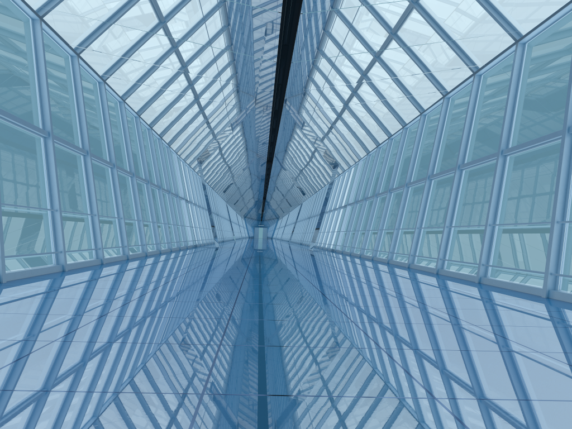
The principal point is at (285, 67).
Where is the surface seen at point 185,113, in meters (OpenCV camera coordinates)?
(-3.06, 1.40, 14.37)

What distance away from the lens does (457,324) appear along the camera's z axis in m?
3.90

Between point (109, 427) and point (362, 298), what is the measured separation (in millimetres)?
4324

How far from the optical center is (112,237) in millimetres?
23657

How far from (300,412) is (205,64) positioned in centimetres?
793

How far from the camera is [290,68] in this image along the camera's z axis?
8.75 metres

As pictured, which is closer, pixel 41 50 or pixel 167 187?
pixel 41 50

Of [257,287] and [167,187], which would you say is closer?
[257,287]

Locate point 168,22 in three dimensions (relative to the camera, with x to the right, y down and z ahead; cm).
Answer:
(-194, -74, 783)

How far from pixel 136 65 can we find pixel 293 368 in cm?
907

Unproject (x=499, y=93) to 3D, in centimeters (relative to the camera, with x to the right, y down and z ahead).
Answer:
(1701, 211, 3776)

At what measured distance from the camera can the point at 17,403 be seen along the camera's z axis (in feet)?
6.05

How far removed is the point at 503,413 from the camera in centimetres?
191

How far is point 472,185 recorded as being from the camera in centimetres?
3047

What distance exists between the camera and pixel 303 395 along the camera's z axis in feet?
6.72

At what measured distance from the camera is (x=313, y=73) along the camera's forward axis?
30.3 feet

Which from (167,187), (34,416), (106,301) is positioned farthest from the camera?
(167,187)

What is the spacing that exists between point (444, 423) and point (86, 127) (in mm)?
10033

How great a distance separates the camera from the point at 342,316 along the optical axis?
13.6 feet

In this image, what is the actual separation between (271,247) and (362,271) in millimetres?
17932

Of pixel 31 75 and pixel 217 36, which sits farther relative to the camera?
pixel 31 75

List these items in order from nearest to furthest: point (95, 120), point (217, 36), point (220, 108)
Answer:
1. point (217, 36)
2. point (220, 108)
3. point (95, 120)

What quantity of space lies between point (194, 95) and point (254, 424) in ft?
34.8
